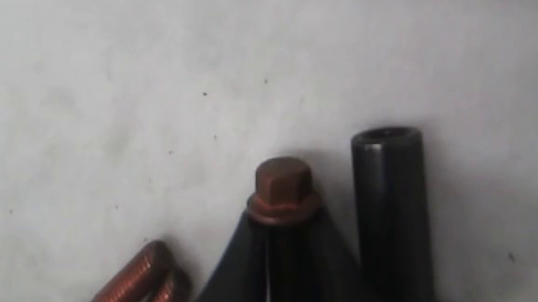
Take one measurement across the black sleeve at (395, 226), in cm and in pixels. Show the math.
Physical size ≈ 1.6 cm
Edge pixels: (359, 230), (429, 223)
Apparent size = √((429 - 359)² + (230 - 223)²) = 70 px
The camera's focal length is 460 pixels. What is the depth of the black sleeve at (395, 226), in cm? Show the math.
Distance = focal length × physical size / apparent size = 460 × 1.6 / 70 = 10.5 cm
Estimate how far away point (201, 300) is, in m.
0.081
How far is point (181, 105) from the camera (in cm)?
12.5
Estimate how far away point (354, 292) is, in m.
0.085
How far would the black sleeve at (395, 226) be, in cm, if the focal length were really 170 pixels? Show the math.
Distance = focal length × physical size / apparent size = 170 × 1.6 / 70 = 3.9 cm
